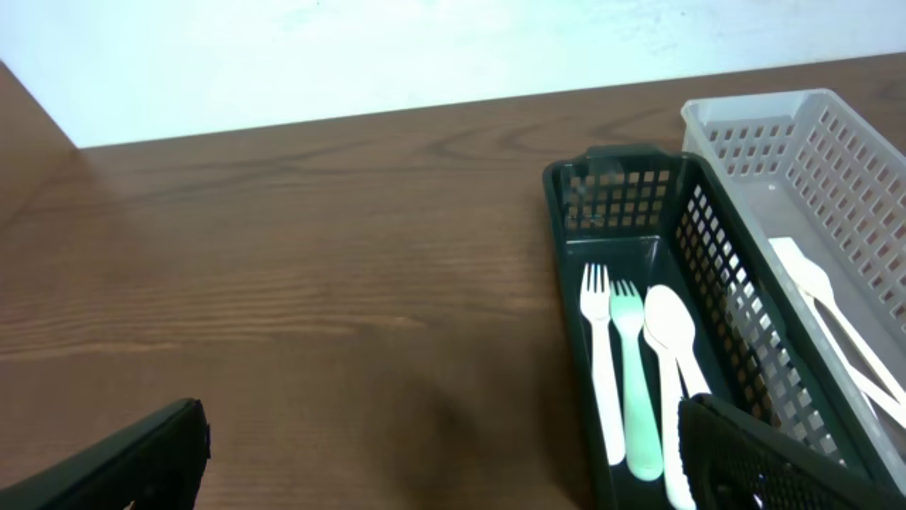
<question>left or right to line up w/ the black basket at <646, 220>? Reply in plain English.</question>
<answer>To bring the tool in line with the black basket at <646, 220>, nudge it right.</answer>
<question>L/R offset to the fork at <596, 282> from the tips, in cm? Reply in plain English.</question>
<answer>Laterally, the fork at <596, 282> lies away from the gripper tips by 12 centimeters to the right.</answer>
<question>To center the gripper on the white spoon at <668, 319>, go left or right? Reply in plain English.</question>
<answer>To line up with the white spoon at <668, 319>, the gripper must shift right.</answer>
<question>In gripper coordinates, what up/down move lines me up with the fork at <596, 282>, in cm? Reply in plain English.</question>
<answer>The gripper's vertical error to the fork at <596, 282>, expressed in its own frame, is 12 centimeters down.</answer>
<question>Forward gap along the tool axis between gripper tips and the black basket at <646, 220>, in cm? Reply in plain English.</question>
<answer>The forward distance from the fingertips along the gripper's axis to the black basket at <646, 220> is 31 centimeters.</answer>
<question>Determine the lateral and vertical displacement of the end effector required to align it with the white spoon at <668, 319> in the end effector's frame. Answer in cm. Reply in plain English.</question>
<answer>The alignment correction needed for the white spoon at <668, 319> in the gripper frame is 16 centimeters to the right and 12 centimeters down.</answer>
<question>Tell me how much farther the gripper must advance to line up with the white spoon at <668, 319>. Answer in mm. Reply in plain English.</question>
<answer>Along the tool axis, the white spoon at <668, 319> sits beyond the tool tip by 221 millimeters.</answer>
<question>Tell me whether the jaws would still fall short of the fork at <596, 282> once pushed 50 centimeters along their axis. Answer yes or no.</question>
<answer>no</answer>
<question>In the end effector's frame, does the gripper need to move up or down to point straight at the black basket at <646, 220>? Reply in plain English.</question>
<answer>To aim directly at the black basket at <646, 220>, the end effector must shift, in its own frame, down.</answer>
